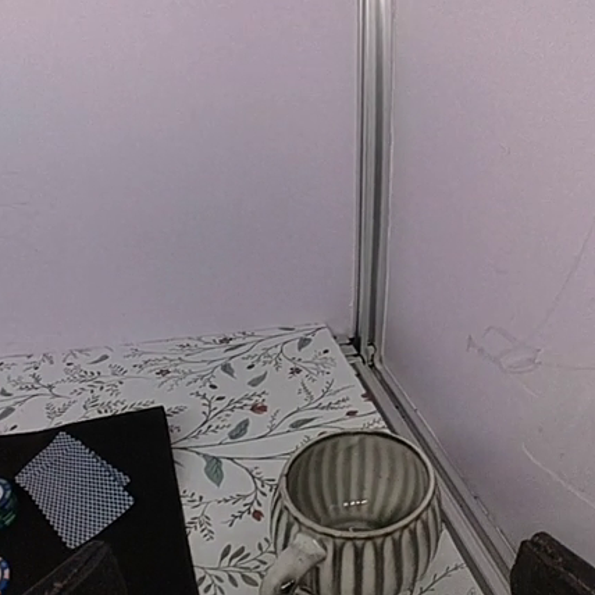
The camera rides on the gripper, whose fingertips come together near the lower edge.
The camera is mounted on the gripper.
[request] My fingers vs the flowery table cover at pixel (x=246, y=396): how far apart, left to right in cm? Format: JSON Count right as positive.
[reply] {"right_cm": -6.3}
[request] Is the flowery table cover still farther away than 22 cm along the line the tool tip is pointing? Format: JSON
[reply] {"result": true}
